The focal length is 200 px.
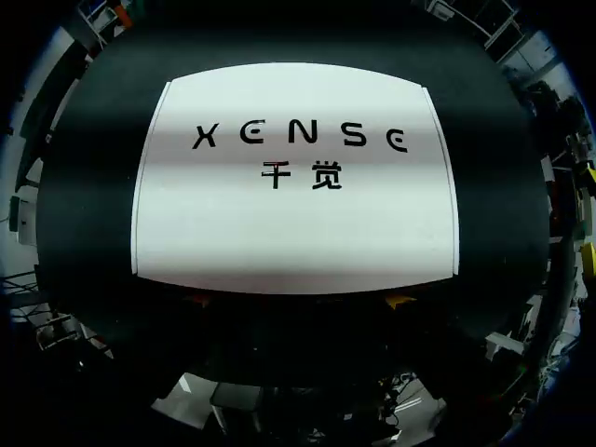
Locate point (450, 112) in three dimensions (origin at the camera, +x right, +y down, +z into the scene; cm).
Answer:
(16.3, -11.6, 14.3)

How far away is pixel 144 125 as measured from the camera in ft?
0.430

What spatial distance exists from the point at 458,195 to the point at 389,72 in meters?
0.138

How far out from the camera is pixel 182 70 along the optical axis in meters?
0.138

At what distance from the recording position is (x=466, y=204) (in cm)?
13.2

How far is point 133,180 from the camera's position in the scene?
0.126 m

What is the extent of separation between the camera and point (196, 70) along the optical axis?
0.453 ft

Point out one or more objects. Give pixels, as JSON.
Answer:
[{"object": "box", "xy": [297, 223]}]

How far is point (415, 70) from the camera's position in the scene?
0.482 ft

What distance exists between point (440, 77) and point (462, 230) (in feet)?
0.631

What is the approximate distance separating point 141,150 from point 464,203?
0.979 feet

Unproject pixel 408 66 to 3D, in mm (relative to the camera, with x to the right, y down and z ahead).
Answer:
(124, -173, 147)

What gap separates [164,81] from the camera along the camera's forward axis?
13.7 centimetres

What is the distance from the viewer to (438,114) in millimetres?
140

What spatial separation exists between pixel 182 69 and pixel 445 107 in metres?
0.289
